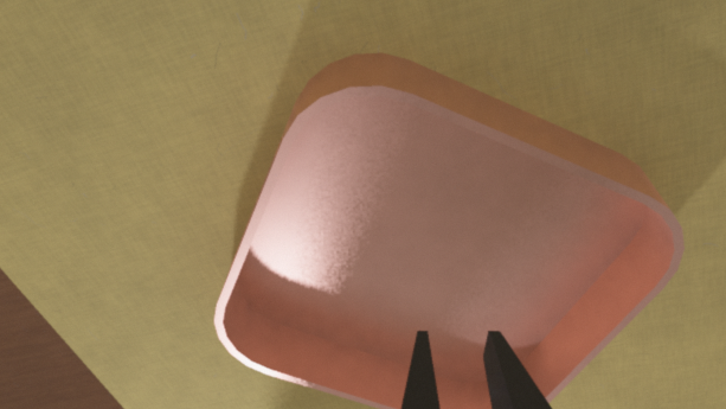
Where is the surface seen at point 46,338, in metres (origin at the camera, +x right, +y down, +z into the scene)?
(-0.886, 0.375, 1.606)

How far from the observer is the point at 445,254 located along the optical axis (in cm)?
29.5

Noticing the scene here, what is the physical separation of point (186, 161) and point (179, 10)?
0.237ft

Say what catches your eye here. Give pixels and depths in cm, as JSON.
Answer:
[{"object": "tray", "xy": [437, 241], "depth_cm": 29.0}]

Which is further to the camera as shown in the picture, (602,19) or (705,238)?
(705,238)

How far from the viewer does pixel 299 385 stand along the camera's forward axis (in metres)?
0.364

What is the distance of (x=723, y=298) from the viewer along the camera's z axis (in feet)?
1.009

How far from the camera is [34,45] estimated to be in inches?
9.61

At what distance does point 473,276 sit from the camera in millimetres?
302

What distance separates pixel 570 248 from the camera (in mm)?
289

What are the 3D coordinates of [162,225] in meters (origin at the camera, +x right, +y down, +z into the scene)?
(-0.103, 0.011, 0.296)

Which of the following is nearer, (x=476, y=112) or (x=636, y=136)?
(x=476, y=112)

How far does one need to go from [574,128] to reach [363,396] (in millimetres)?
178

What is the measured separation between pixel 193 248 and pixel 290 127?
116mm

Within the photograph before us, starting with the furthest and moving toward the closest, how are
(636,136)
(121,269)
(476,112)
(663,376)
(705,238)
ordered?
(663,376)
(121,269)
(705,238)
(636,136)
(476,112)

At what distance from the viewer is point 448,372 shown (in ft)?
1.136

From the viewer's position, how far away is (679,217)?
0.917ft

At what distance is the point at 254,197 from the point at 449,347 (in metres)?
0.145
